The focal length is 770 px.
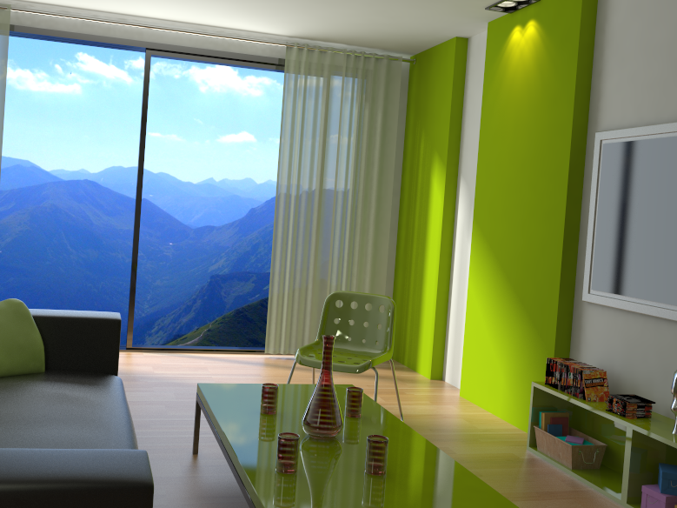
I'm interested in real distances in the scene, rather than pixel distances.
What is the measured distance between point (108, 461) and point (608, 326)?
3.11 meters

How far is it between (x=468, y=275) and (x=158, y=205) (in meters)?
7.77

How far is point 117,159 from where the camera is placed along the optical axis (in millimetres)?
11950

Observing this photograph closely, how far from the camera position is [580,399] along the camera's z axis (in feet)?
13.0

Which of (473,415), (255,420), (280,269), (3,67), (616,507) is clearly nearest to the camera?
(255,420)

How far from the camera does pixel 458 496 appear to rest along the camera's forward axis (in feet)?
8.30

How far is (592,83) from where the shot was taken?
439cm

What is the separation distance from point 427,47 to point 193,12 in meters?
1.92

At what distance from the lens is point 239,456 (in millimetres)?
2744

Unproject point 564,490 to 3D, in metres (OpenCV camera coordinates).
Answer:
(1.07, 1.11, 3.72)

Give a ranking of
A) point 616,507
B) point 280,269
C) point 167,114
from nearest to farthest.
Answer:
point 616,507 → point 280,269 → point 167,114

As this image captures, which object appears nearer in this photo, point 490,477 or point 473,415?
point 490,477

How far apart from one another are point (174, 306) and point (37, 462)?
35.6ft

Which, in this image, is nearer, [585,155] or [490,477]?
[490,477]

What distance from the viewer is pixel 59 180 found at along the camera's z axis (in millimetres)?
11649

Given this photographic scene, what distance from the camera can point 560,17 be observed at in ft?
14.9

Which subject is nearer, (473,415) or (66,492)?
(66,492)

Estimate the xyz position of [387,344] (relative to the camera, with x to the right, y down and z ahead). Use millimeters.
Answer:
(282, 523, 4523)

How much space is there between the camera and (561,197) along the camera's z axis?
445 centimetres

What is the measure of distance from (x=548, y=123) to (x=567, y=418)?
67.0 inches

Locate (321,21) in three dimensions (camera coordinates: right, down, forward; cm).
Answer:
(-13, -172, 565)

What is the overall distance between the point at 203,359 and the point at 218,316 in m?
6.49

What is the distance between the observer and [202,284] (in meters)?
12.4
